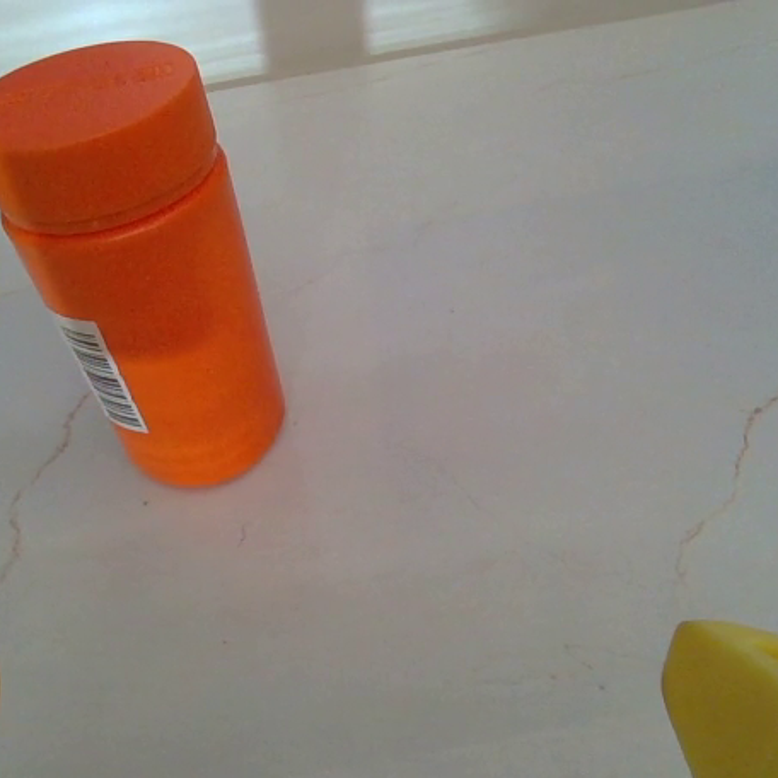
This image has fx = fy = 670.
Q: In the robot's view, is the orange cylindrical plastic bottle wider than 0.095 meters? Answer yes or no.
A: No
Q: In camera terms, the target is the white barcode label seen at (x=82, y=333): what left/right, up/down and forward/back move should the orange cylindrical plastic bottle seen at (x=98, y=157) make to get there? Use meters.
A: left by 0.014, down by 0.029, forward by 0.032
